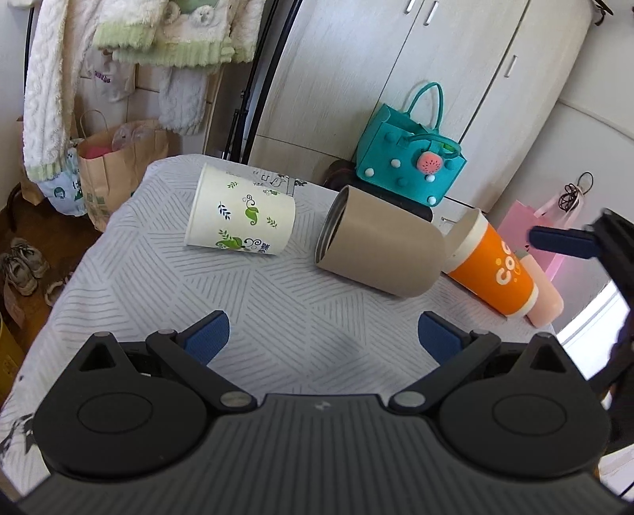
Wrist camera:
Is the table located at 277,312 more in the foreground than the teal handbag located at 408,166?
yes
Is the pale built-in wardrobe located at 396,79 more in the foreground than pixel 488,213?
yes
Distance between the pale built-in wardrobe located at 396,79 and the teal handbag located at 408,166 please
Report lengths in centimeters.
29.6cm
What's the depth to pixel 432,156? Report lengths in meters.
0.734m
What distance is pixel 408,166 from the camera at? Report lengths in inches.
31.3in
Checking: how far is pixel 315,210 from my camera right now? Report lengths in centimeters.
32.9cm
